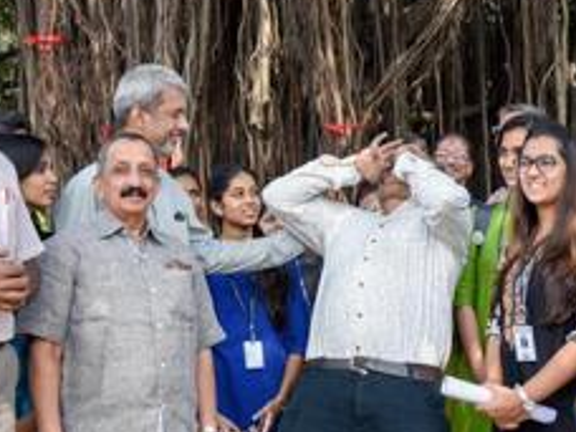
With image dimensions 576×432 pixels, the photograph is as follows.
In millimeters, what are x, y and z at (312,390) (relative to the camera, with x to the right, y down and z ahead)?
(54, 393, 3178)

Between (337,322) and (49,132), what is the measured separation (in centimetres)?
149

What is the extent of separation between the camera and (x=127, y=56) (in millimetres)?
4318

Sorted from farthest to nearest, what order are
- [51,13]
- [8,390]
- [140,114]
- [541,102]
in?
[541,102] → [51,13] → [140,114] → [8,390]

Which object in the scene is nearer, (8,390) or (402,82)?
(8,390)

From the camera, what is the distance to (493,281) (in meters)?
3.53

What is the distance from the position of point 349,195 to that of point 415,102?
3.99 ft

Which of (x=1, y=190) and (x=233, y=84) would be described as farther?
(x=233, y=84)

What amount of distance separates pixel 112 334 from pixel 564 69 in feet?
8.02

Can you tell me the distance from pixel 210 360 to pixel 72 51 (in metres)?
1.53

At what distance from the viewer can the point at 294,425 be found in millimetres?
3175

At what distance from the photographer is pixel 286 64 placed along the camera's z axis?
15.4 feet

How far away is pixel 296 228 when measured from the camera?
339 centimetres

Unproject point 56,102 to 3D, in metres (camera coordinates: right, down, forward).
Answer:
(-0.71, -0.35, 4.33)

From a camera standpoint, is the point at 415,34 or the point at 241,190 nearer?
the point at 241,190

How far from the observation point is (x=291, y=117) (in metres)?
4.81

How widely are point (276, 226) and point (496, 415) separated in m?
0.97

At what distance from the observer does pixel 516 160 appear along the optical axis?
10.8 feet

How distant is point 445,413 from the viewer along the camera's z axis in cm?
330

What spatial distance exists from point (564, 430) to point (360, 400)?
450 mm

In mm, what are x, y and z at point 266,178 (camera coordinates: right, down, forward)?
(-72, -128, 4771)

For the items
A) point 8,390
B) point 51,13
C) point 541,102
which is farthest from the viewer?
point 541,102

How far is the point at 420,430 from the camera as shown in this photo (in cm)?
309
